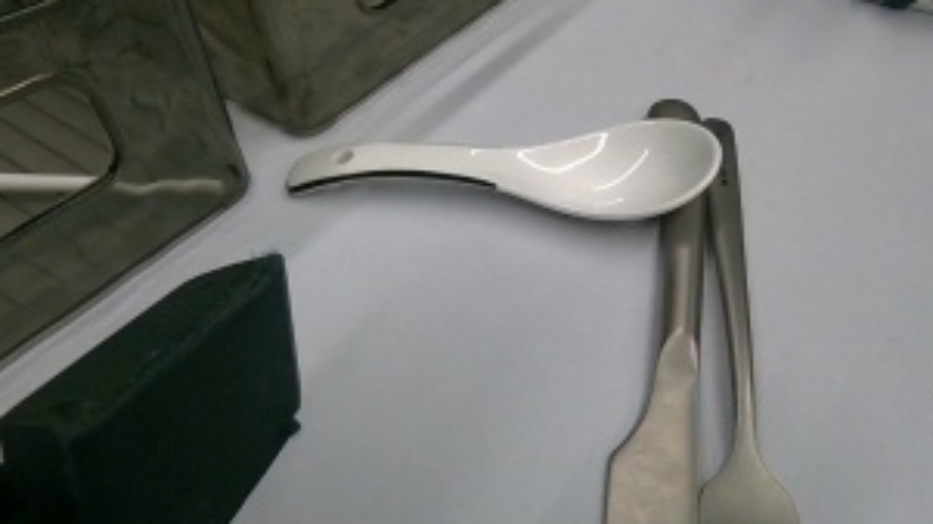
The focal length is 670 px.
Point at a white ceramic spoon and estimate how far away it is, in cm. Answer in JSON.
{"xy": [556, 165], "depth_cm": 21.8}
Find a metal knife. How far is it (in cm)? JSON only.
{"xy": [661, 451], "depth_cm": 16.1}
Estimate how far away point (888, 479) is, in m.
0.16
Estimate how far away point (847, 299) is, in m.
0.20
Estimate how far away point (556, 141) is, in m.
0.24
